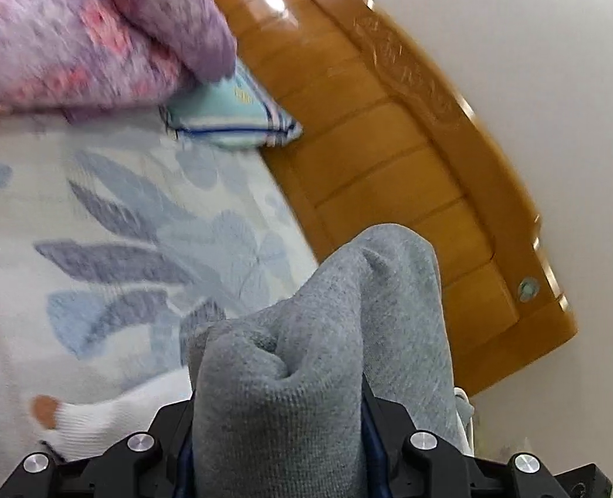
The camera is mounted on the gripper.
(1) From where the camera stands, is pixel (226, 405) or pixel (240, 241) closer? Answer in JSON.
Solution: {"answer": "pixel (226, 405)"}
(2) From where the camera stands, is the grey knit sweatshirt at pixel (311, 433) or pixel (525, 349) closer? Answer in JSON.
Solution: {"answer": "grey knit sweatshirt at pixel (311, 433)"}
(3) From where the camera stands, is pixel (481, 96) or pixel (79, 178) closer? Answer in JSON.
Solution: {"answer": "pixel (79, 178)"}
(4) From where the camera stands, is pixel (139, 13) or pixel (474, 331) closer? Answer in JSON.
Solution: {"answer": "pixel (139, 13)"}
